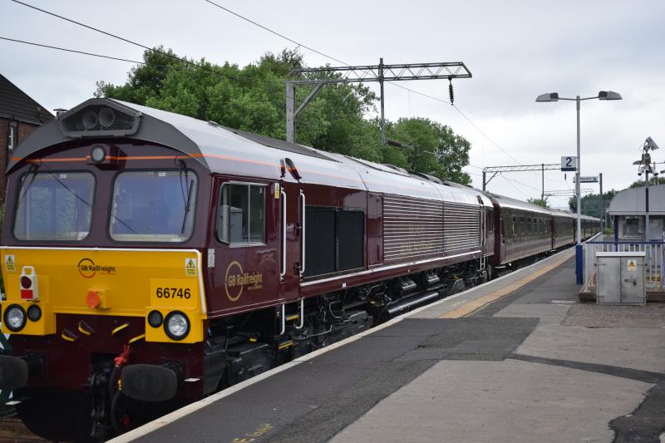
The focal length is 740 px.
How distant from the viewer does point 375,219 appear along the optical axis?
1312cm

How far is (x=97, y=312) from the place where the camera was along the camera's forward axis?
7625 mm

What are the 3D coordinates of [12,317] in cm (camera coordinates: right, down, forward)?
(-340, 102, 783)

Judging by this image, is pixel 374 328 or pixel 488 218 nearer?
pixel 374 328

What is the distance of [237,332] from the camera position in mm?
8672

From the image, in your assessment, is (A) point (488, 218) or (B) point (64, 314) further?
(A) point (488, 218)

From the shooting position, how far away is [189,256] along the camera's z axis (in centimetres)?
726

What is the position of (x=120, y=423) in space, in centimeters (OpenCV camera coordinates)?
(-216, 205, 748)

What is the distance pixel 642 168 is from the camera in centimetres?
2266

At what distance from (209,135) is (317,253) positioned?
315cm

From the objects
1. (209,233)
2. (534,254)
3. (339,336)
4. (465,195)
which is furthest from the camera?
(534,254)

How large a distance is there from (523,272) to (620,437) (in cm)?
2028

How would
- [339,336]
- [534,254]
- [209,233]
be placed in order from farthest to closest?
1. [534,254]
2. [339,336]
3. [209,233]

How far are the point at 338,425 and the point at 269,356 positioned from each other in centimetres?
286

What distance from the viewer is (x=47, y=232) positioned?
8.01m

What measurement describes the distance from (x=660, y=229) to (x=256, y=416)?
2031cm

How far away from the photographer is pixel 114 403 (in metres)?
7.28

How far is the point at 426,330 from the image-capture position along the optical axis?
38.8 feet

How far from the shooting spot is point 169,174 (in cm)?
764

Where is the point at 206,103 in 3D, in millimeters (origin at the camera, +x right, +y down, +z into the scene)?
(-6645, -6229, 38875)

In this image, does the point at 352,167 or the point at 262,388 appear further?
the point at 352,167

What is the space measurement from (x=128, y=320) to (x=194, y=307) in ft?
2.75

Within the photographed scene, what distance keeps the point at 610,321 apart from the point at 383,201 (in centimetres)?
449
